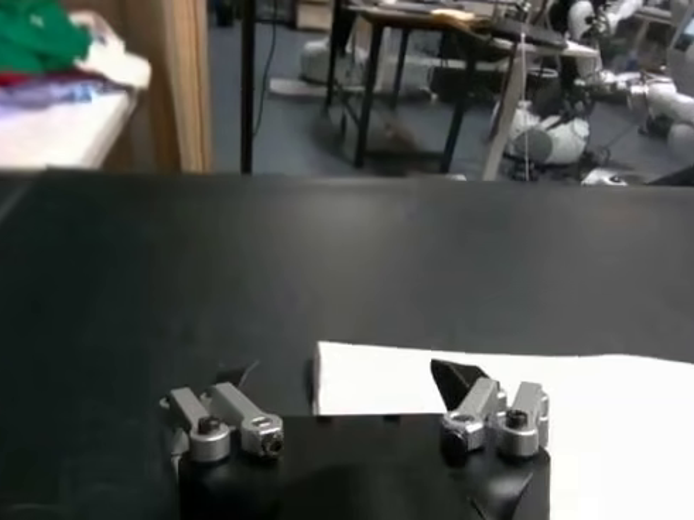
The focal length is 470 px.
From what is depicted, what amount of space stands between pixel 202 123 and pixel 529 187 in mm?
1490

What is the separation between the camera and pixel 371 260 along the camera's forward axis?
42.1cm

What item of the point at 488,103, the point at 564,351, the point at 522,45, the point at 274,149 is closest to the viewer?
the point at 564,351

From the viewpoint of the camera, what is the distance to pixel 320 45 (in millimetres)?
3693

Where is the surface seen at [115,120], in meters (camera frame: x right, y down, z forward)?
(-0.335, -0.200, 0.655)

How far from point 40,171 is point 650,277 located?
0.629 m

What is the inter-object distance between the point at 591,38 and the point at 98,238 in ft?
8.813

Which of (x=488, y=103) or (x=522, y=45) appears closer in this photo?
(x=522, y=45)

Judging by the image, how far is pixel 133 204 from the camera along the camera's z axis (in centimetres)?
44.5

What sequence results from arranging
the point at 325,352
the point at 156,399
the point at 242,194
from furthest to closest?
the point at 242,194 → the point at 325,352 → the point at 156,399

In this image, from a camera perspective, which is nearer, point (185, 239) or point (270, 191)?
point (185, 239)

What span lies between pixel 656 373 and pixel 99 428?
0.377m

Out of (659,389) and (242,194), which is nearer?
(659,389)

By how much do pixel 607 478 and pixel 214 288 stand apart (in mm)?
289

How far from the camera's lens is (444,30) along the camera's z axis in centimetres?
189.0

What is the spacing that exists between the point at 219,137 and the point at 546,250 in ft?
7.931

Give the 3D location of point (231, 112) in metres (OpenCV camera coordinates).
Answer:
(-0.747, -0.945, 2.953)

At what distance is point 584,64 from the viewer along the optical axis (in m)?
2.468

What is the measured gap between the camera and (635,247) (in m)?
0.503

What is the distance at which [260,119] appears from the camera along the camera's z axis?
2929 mm

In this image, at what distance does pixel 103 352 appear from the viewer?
0.299 meters

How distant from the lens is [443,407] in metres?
0.296

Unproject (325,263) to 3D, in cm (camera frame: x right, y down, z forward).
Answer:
(-1.9, 0.3, 41.0)
